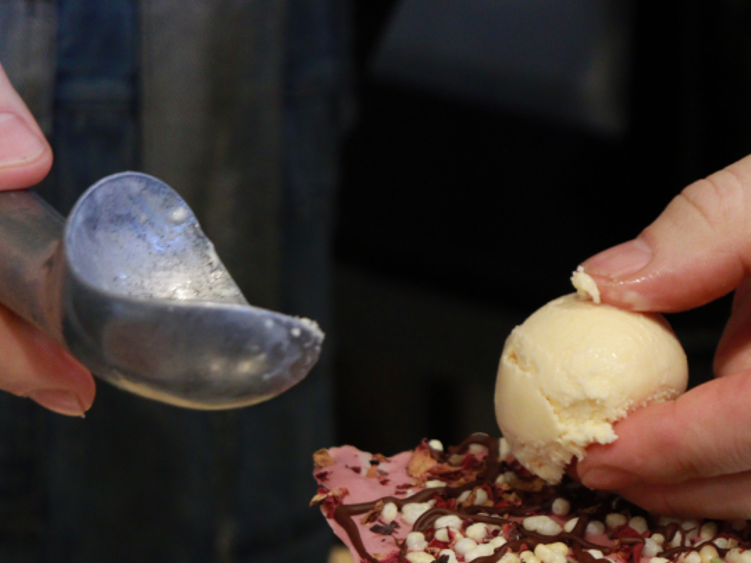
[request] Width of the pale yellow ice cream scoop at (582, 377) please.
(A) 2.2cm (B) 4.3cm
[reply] (B) 4.3cm
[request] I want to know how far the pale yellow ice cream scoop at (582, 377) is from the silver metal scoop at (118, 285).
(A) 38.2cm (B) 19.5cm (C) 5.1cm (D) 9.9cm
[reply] (D) 9.9cm
